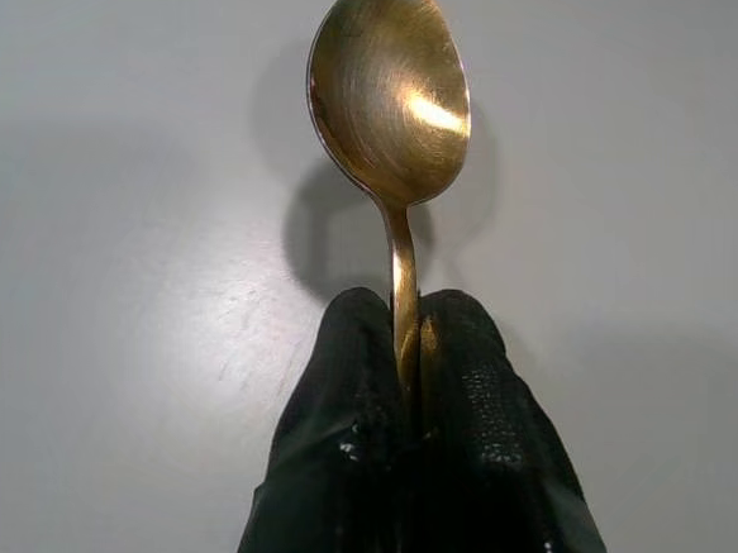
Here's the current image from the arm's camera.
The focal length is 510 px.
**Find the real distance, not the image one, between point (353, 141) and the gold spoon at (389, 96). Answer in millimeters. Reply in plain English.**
Measured point to point, point (353, 141) and the gold spoon at (389, 96) are 15 millimeters apart.

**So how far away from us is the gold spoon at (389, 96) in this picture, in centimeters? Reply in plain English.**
The camera sees the gold spoon at (389, 96) at a depth of 11.8 centimeters.

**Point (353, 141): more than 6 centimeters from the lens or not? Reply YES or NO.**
YES

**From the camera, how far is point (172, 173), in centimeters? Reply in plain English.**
From where the picture was taken, point (172, 173) is about 14.2 centimeters away.

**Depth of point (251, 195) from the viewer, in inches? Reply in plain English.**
Point (251, 195) is at a depth of 5.6 inches.

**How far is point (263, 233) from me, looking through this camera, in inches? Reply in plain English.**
From where the picture was taken, point (263, 233) is about 5.5 inches away.

